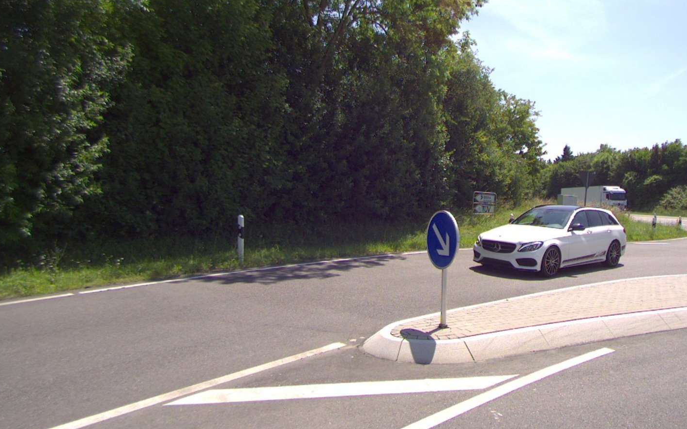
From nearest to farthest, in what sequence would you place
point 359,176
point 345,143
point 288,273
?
point 288,273, point 345,143, point 359,176

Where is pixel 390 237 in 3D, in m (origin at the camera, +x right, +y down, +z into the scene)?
(1.60, 0.73, 15.85)

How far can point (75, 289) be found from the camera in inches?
297

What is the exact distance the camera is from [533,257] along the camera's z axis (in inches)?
392

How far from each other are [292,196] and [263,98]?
2.96m

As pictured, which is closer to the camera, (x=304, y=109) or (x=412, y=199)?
(x=304, y=109)

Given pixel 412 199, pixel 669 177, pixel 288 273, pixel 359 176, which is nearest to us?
pixel 288 273

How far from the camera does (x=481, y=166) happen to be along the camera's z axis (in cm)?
2268

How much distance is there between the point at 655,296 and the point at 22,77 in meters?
11.3

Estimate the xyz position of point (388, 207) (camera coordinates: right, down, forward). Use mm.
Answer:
(1736, -253, 18257)

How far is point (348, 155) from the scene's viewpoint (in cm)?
1636

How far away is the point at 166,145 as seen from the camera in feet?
40.9

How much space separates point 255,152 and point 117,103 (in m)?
3.96

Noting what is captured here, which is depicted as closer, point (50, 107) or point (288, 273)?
point (288, 273)

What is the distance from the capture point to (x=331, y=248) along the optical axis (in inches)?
487

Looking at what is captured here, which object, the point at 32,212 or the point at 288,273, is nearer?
the point at 288,273

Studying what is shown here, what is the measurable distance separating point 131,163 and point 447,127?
13.2 metres

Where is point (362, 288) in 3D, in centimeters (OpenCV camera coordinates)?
(34, 118, 790)

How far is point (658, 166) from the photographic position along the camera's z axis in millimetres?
73475

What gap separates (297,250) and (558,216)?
6807mm

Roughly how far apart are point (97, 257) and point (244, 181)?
428cm

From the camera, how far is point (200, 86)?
1288 cm

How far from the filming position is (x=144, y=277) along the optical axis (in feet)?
28.8
